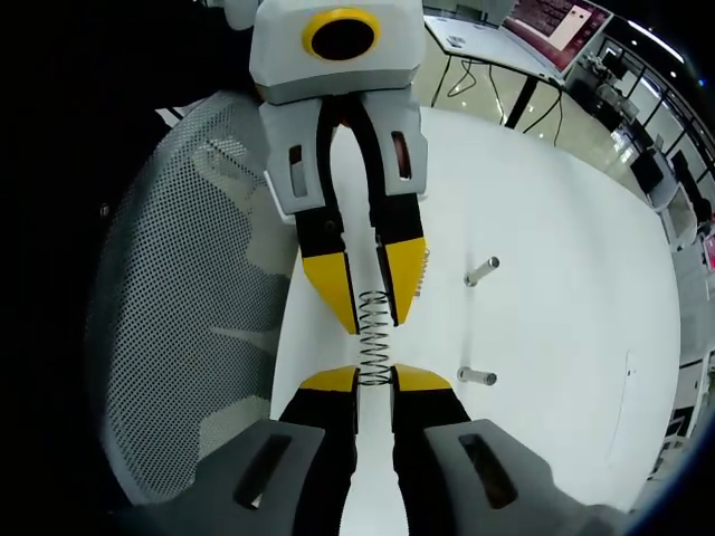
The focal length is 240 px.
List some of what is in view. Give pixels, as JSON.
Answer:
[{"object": "spring", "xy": [375, 324]}]

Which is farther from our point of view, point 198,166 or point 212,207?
point 212,207

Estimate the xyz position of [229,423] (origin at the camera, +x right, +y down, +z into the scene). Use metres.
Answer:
(-0.144, 0.166, 0.174)

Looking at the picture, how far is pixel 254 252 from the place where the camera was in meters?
0.237

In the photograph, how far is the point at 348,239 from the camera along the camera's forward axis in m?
0.265

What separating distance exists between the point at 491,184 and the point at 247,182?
12.74 inches

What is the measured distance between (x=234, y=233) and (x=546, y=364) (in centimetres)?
38.8

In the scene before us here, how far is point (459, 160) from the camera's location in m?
0.318

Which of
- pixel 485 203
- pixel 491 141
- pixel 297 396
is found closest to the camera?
pixel 297 396

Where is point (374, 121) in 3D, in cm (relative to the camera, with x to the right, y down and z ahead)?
(0.4, -7.2, 10.3)

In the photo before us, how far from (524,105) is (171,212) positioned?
84.1cm

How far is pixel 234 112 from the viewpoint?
17.0cm

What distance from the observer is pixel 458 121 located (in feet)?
1.179

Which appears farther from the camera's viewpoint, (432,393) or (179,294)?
(179,294)

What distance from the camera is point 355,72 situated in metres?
0.077

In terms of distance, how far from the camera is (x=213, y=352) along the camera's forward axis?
18.6 centimetres

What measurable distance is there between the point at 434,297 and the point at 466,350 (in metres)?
0.067

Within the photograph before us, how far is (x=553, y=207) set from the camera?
11.66 inches
